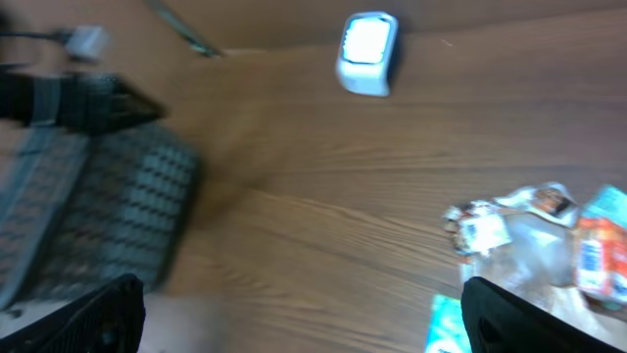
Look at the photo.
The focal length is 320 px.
Input: In which direction and by how much should the end effector translate sideways to align with the teal-and-white crinkly foil packet near <447, 336>?
Output: Should be 16.5 centimeters to the right.
Input: After going 8.9 centimeters forward, am I still short of the teal-and-white crinkly foil packet near <447, 336>? Write 1 for yes and 0 for no.
Output: 1
Input: Relative to the claw's center line in the wrist camera, how far up or down is the teal-and-white crinkly foil packet near <447, 336>?
Output: Target offset 26.7 centimeters down.
